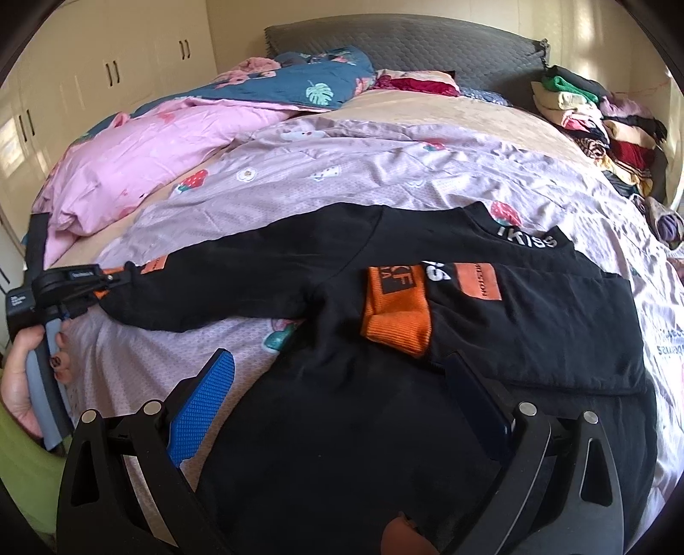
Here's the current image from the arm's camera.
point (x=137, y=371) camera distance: 18.6 cm
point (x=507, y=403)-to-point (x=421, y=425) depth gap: 8.4 cm
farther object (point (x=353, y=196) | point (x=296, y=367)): point (x=353, y=196)
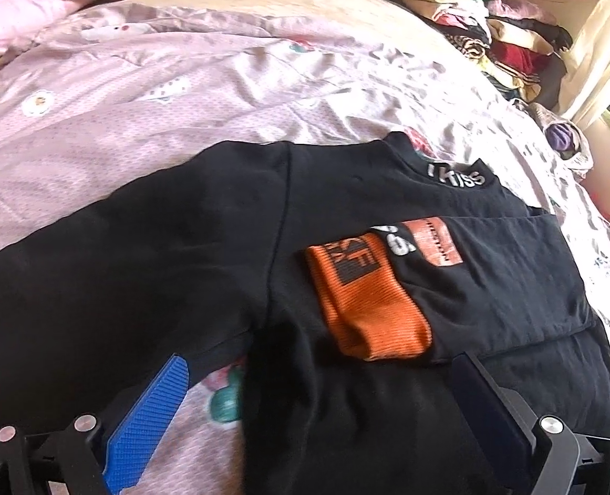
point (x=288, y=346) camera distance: 15.5 cm
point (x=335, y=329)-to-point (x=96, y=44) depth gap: 11.2 cm
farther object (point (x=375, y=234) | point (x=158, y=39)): point (x=158, y=39)
